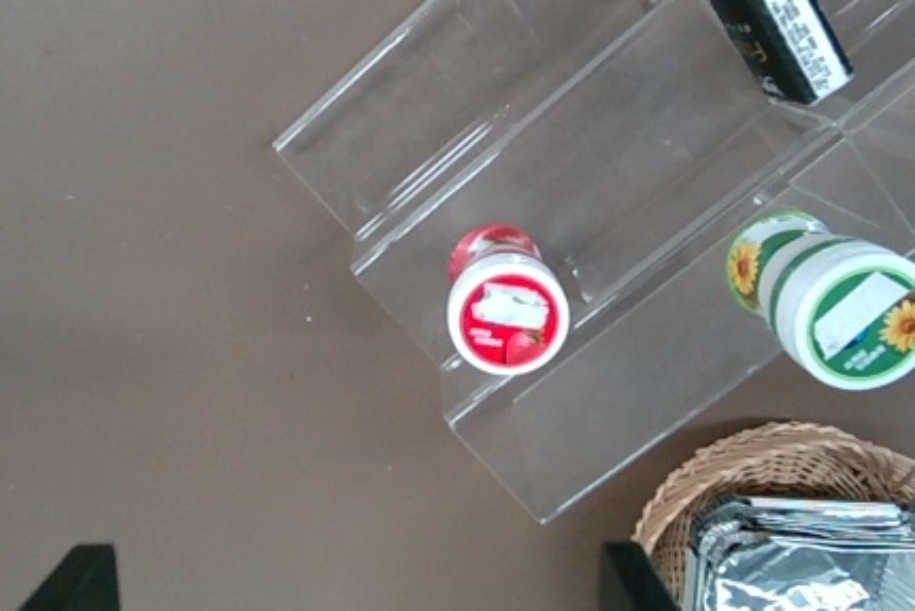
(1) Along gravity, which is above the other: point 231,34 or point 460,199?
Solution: point 460,199
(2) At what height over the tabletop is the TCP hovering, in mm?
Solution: around 389 mm
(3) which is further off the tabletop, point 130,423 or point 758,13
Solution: point 758,13
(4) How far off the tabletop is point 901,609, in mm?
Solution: around 77 mm
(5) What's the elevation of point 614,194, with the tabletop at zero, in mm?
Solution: around 76 mm
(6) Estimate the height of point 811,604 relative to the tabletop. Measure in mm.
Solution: around 84 mm
